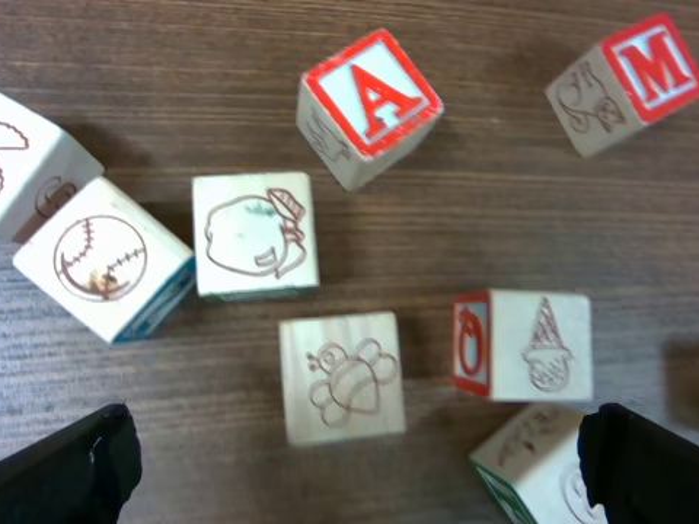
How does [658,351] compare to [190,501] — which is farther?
[658,351]

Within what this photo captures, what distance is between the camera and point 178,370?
5.61 inches

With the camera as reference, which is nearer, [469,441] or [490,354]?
[490,354]

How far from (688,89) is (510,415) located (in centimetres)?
12.0

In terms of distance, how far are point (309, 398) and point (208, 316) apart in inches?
1.84

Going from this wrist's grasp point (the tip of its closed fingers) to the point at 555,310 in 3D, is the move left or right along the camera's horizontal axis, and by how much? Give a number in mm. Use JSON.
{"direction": "right", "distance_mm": 55}

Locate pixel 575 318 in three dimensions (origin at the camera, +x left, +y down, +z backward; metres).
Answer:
(-0.064, 0.016, -0.130)

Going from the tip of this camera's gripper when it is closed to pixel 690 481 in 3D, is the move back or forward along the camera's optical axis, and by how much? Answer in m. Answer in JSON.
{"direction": "back", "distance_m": 0.028}

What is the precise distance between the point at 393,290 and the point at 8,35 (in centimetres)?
14.5

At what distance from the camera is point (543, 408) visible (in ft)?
0.484

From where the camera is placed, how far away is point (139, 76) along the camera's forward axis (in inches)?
6.02

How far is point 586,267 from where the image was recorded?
16.7 cm

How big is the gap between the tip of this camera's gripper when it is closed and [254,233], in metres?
0.055

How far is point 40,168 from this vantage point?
0.385ft

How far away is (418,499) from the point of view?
5.77 inches

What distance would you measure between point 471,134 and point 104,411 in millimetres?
140

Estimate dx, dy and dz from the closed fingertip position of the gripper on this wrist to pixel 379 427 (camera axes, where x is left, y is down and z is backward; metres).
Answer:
(-0.005, 0.007, -0.022)

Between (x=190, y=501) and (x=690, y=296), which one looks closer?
(x=190, y=501)

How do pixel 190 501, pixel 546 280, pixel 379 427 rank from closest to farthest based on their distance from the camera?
pixel 379 427 → pixel 190 501 → pixel 546 280

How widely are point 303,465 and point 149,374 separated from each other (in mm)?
53

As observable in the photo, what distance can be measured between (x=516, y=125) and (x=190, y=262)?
0.124 m

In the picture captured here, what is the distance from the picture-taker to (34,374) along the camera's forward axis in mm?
137

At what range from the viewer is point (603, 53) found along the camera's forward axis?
0.470 ft

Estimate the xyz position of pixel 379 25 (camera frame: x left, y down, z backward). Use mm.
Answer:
(-11, -84, -168)

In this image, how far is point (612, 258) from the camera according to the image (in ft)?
0.555

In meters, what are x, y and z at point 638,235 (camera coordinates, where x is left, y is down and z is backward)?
(-0.108, -0.010, -0.172)

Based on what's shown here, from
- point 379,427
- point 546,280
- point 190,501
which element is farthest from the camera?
point 546,280
